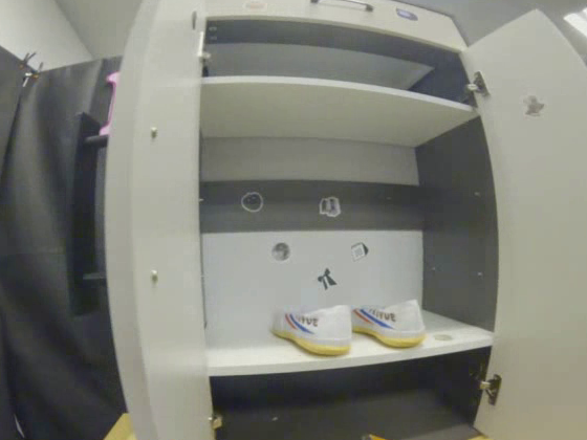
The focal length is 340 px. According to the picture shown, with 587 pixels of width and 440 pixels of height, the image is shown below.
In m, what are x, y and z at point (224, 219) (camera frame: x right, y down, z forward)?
(-0.130, -0.003, 0.634)

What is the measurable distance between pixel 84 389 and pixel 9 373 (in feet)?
0.94

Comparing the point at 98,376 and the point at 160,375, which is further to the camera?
the point at 98,376

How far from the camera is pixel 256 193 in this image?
658mm

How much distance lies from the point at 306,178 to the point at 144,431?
23.98 inches

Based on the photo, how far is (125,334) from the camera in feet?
0.49

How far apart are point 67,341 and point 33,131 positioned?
0.83 meters

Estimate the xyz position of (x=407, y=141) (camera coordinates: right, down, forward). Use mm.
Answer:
(252, -207, 708)

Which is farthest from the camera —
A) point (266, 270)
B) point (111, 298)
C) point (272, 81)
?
point (266, 270)

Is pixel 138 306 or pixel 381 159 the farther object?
pixel 381 159

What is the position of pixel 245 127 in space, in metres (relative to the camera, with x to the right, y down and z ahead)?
(-0.086, -0.203, 0.613)

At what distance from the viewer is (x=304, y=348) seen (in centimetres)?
50.3

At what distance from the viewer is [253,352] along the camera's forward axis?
1.616 feet

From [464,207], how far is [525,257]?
0.18 meters

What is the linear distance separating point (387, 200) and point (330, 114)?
0.27 metres

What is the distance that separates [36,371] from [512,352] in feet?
4.09

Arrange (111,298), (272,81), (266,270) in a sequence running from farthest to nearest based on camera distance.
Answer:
(266,270), (272,81), (111,298)

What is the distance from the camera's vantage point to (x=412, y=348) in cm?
45.2

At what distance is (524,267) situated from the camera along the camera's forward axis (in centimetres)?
41.1

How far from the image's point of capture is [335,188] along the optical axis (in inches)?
28.06

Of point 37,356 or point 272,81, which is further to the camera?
point 37,356

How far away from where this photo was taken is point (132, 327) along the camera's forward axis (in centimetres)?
15.2

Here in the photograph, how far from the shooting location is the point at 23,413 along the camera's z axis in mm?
670
